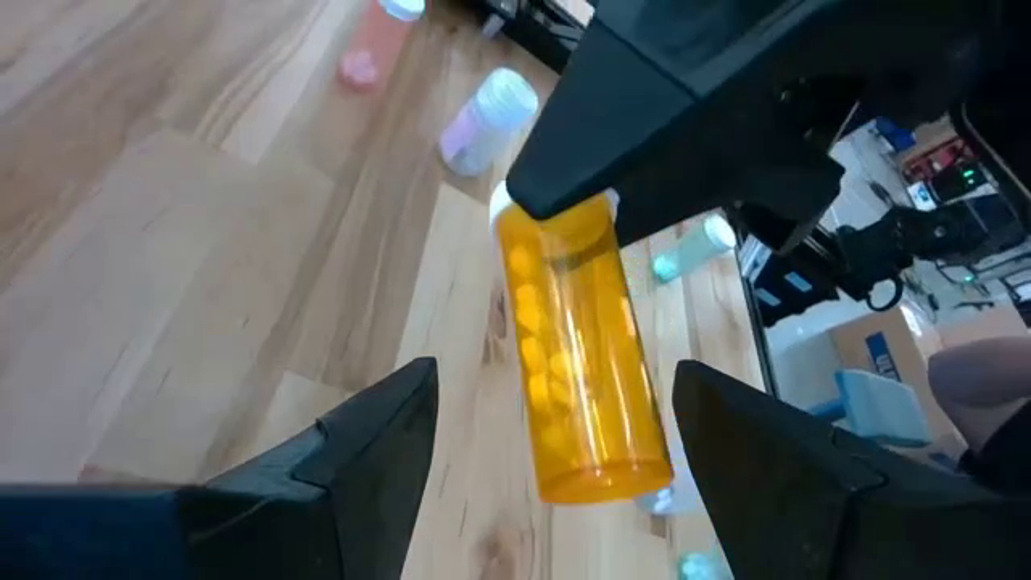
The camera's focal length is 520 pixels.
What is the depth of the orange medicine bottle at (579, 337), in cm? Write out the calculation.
True size ≈ 2.0 cm
Edges: (519, 348), (635, 327)
Size in the image = √((635 - 519)² + (348 - 327)²) = 118 px
Distance = focal length × true size / size in the image = 520 × 2.0 / 118 = 8.8 cm
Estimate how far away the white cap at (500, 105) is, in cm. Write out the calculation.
True size ≈ 3.2 cm
Edges: (486, 120), (526, 80)
Size in the image = √((526 - 486)² + (120 - 80)²) = 57 px
Distance = focal length × true size / size in the image = 520 × 3.2 / 57 = 29.2 cm
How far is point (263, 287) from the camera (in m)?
0.214
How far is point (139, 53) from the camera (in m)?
0.228
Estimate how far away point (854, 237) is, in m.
0.663
